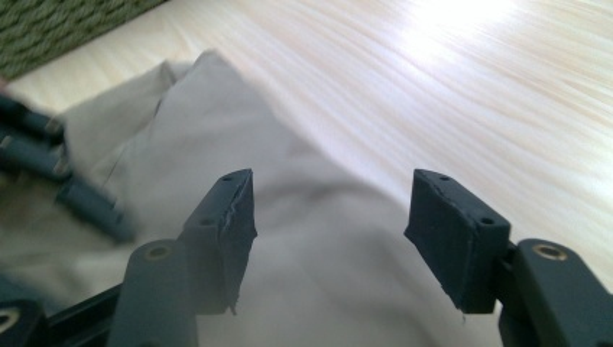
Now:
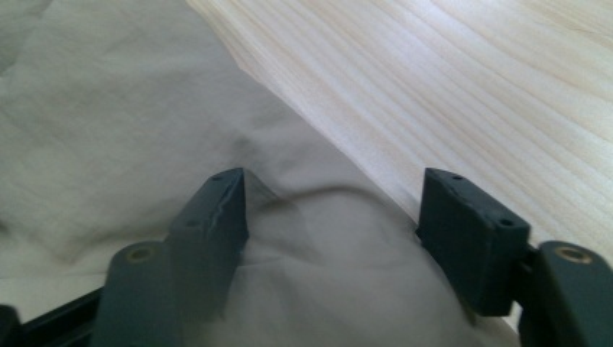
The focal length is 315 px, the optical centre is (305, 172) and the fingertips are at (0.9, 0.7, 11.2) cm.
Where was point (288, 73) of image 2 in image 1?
[311, 115]
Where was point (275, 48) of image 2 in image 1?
[302, 100]
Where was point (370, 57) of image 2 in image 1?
[368, 103]
